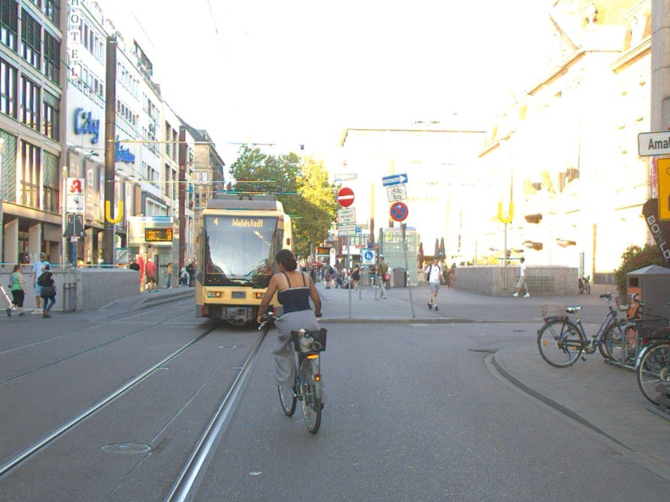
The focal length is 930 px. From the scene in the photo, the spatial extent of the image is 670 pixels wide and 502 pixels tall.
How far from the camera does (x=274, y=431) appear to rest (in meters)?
8.92

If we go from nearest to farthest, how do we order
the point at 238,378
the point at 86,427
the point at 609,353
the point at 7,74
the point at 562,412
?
the point at 86,427 → the point at 562,412 → the point at 238,378 → the point at 609,353 → the point at 7,74

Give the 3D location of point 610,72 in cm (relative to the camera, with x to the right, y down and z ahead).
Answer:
(2190, -1348, 7389)

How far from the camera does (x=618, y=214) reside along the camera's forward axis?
72.5 meters

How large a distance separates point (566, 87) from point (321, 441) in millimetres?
74502

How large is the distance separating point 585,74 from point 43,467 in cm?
7215

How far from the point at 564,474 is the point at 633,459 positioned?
1140 millimetres

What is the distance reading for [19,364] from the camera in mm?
15153

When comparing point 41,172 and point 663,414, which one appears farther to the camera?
point 41,172

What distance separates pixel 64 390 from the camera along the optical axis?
11882 mm

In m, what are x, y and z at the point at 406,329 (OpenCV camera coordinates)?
(1.87, 1.95, 24.16)

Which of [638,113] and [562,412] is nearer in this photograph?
[562,412]

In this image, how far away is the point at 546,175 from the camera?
7881cm

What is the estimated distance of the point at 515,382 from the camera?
1344 cm

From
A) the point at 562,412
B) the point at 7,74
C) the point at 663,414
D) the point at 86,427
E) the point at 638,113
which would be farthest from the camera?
the point at 638,113

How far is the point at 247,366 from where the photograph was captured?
15.3 meters

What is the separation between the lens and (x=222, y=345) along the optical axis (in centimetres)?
1933

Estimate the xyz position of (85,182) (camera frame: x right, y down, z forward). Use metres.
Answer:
(-15.60, -4.08, 58.75)

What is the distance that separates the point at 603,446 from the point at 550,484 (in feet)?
5.74

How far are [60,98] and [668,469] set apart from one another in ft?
182

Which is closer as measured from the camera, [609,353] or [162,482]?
[162,482]

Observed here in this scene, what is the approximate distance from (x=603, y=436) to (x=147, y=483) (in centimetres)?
481

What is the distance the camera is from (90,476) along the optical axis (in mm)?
6960
